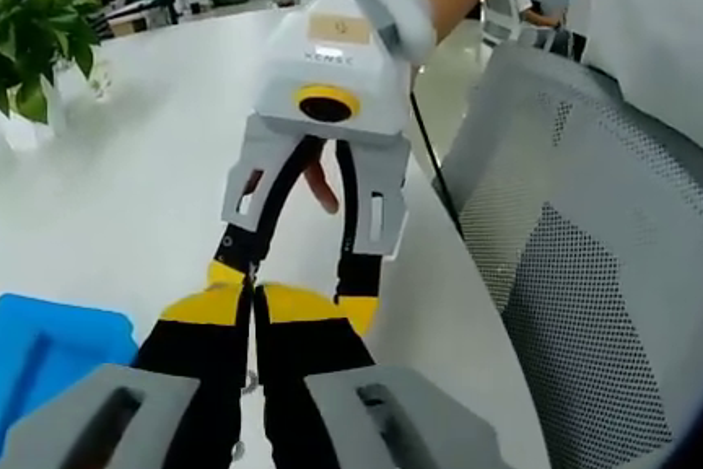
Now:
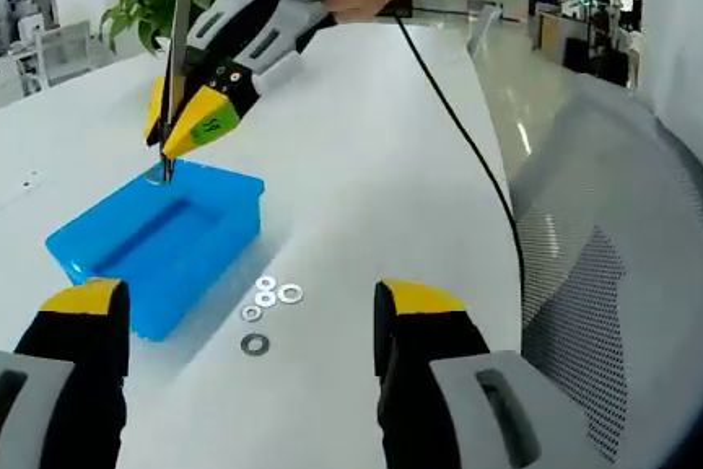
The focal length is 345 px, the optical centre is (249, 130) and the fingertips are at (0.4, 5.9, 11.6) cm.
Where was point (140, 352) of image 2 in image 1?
out of view
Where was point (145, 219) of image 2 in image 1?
[14, 374]
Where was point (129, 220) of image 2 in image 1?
out of view
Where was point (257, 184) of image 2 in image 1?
[123, 321]
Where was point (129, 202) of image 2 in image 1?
out of view
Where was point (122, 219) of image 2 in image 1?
out of view
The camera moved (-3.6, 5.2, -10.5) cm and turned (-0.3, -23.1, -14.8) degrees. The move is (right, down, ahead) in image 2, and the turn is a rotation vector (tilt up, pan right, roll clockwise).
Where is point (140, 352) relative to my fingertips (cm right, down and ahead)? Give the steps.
Match in image 1: out of view, so can't triangulate
Depth by eye ≈ 19.9 cm
Right of the camera ≈ -7.8 cm
Down from the camera ≈ 15.8 cm
Offset = (right, down, depth) − fingertips = (-7.8, 15.8, 19.9) − (0.4, 5.9, 11.6) = (-8.2, 9.9, 8.3) cm
Between the fingers? no
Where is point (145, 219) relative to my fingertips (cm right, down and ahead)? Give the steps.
Match in image 1: (14, 374)
Lens distortion: too large to triangulate
Depth by eye ≈ 33.2 cm
Right of the camera ≈ -10.6 cm
Down from the camera ≈ 9.0 cm
Offset = (right, down, depth) − fingertips = (-10.6, 9.0, 33.2) − (0.4, 5.9, 11.6) = (-11.0, 3.1, 21.6) cm
Between the fingers? no
